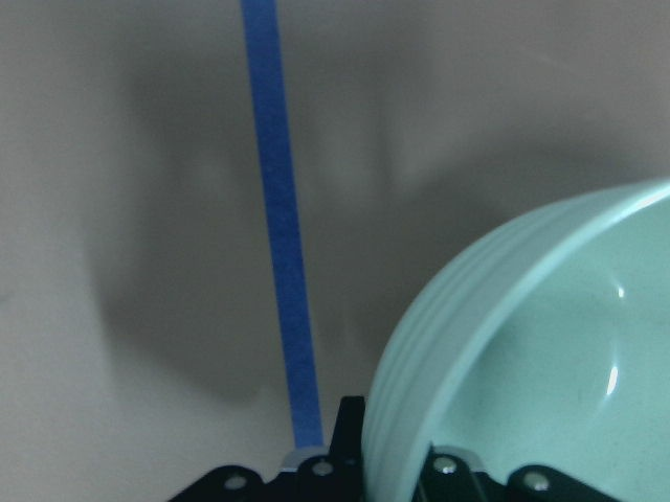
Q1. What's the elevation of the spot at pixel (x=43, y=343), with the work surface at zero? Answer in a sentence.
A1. It's 0 mm up.

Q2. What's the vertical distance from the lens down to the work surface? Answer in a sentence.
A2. It's 154 mm up.

